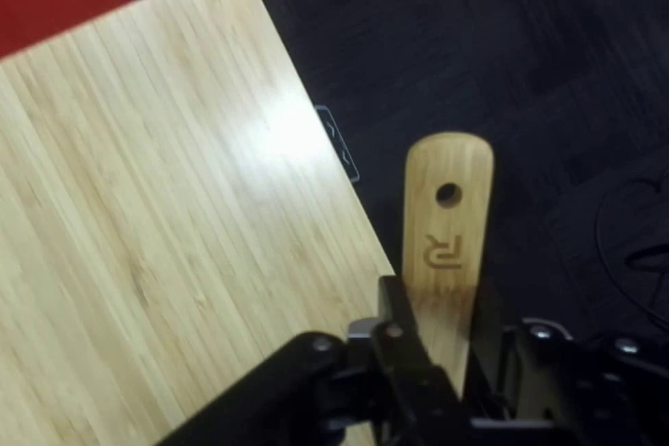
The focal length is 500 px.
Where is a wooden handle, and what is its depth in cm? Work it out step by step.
Location: (450, 160)
Edges: (403, 256), (480, 264)
Apparent size = sqrt((480 - 403)^2 + (264 - 256)^2) = 77 px
Actual size ≈ 2.4 cm
Distance = focal length * actual size / apparent size = 500 * 2.4 / 77 = 15.6 cm
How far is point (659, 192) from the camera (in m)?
1.23
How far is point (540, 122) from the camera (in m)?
1.20
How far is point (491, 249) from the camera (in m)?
1.19
